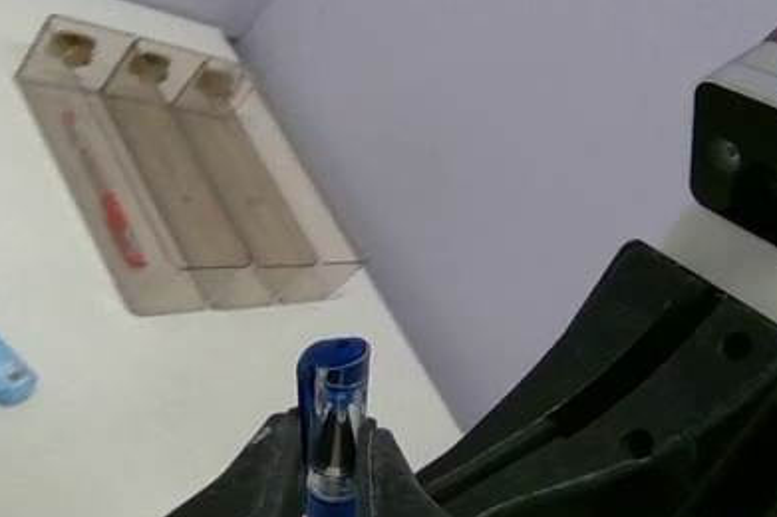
The camera sees the thin blue pen at pixel (332, 372) at a depth of 5 inches.
